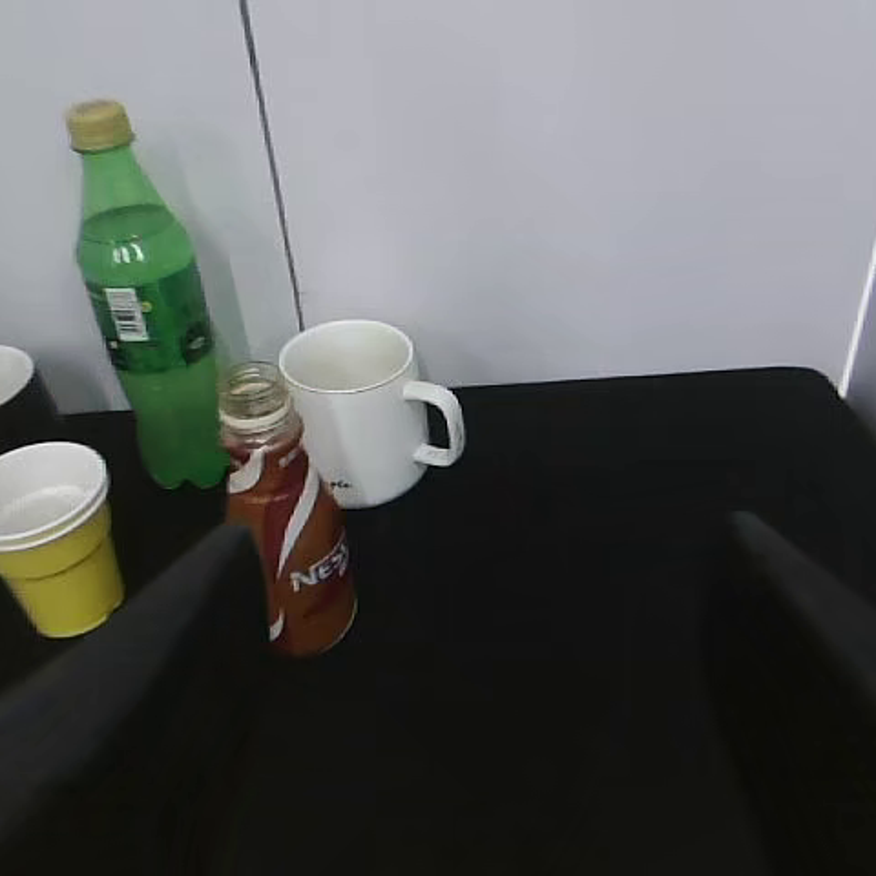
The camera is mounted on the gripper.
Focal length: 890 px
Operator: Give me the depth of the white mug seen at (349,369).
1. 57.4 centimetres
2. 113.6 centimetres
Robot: 1
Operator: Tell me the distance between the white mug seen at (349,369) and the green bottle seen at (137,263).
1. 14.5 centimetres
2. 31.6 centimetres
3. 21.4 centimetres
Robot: 1
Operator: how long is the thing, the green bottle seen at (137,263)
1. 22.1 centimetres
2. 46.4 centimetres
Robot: 1
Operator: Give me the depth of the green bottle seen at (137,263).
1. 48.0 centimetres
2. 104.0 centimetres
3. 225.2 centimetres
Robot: 1
